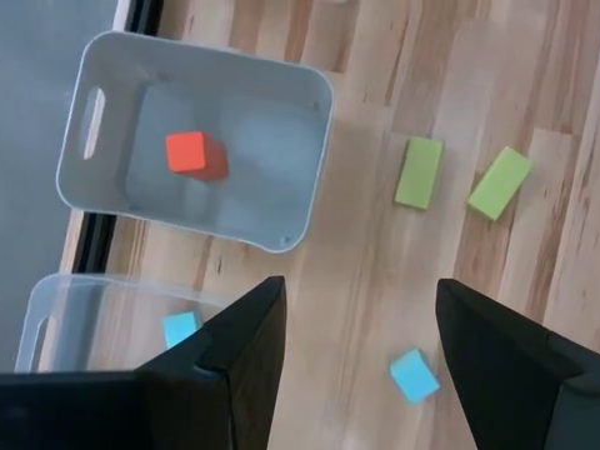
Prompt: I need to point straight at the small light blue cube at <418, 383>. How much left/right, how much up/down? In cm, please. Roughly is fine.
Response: 6 cm right and 18 cm down.

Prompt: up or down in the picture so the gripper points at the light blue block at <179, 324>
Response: Down, in the image.

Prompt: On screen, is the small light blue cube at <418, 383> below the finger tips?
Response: Yes.

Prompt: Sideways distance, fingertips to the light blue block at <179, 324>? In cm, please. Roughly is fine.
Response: Probably 15 cm left.

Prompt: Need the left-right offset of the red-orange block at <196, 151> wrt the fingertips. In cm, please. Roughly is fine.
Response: 12 cm left to line up with the red-orange block at <196, 151>.

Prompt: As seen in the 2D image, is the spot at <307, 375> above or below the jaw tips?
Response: In the 2D image, the spot at <307, 375> is below the jaw tips.

